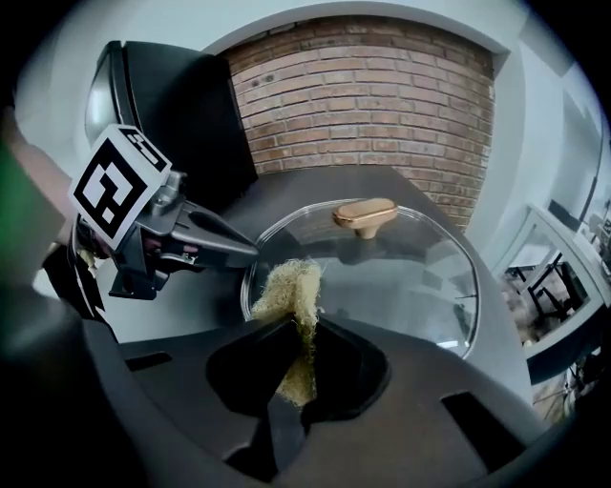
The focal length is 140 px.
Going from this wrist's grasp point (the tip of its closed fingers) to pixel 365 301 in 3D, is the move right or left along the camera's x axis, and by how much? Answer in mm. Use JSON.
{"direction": "right", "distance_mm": 69}

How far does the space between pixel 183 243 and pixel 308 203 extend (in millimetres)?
275

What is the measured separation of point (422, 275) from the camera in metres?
0.140

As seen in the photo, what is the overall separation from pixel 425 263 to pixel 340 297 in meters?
0.121

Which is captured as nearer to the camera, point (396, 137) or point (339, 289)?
point (339, 289)

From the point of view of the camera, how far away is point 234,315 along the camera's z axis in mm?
143

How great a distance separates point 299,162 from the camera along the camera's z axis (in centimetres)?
64.4

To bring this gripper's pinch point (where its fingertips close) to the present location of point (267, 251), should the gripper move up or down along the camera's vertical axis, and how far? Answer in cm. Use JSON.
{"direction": "up", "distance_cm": 3.7}

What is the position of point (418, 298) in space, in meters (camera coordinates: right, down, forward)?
(0.119, 0.061, 0.121)

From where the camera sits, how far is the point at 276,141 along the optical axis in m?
0.597

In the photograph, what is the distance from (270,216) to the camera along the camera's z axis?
0.312 m

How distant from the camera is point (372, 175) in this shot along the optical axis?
45.0 cm

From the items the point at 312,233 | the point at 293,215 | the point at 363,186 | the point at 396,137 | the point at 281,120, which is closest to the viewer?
the point at 312,233

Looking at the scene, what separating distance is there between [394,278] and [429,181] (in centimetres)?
72.5

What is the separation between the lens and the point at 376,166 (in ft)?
1.826

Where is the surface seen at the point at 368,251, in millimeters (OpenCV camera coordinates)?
(88, 14, 187)

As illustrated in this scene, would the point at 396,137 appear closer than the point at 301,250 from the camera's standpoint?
No

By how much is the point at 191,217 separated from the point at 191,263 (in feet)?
0.170

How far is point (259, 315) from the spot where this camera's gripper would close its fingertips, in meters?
0.034

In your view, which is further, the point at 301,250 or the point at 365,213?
the point at 301,250

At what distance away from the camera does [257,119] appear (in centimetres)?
53.7

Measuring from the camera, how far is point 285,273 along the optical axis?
0.419 feet

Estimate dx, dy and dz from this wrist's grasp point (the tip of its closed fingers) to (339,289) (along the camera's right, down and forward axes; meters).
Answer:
(0.045, 0.000, 0.044)

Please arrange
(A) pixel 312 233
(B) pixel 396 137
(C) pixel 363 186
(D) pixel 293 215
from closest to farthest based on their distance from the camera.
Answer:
(A) pixel 312 233
(D) pixel 293 215
(C) pixel 363 186
(B) pixel 396 137

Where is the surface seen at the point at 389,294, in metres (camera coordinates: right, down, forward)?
(0.089, 0.056, 0.134)

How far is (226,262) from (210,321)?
0.078 metres

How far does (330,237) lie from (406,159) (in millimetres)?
629
